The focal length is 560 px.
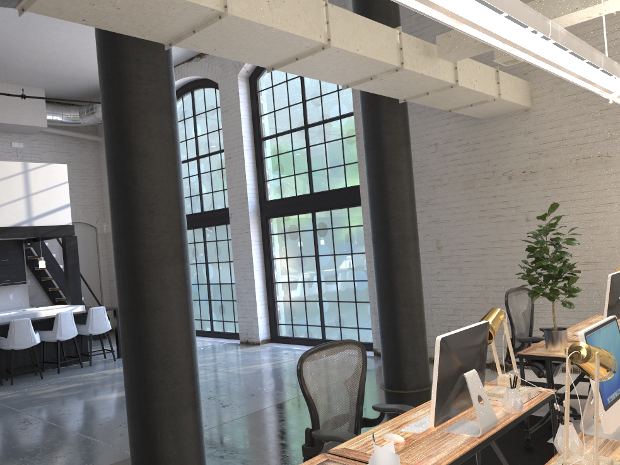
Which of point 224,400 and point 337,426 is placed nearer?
point 337,426

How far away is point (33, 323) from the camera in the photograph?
8968 mm

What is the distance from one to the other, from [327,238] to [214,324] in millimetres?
3519

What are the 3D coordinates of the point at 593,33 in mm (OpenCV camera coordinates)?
(2977, -2089, 5917)

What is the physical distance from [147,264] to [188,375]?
838 mm

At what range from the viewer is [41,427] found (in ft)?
19.0

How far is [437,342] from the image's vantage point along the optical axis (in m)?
2.46

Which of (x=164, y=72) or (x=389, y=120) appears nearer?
(x=164, y=72)

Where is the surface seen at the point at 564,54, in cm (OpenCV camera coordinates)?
(121, -85, 269)

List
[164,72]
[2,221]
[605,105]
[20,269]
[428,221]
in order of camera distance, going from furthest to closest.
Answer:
[20,269] → [2,221] → [428,221] → [605,105] → [164,72]

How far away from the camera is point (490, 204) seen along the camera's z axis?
6759 millimetres

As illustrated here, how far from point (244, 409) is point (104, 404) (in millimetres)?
1888

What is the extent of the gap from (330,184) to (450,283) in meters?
2.68

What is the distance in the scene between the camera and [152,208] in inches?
151

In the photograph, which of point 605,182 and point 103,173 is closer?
point 605,182

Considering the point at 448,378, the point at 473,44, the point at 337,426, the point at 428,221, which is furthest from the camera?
the point at 428,221

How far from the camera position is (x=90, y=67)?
35.5ft

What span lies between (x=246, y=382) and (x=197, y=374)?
3125mm

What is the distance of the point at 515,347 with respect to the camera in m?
5.12

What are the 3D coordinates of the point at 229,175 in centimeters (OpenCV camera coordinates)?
(-144, -102, 1011)

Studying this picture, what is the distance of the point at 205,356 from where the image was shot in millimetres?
9115

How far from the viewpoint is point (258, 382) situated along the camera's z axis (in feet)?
22.9

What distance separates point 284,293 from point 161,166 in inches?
239
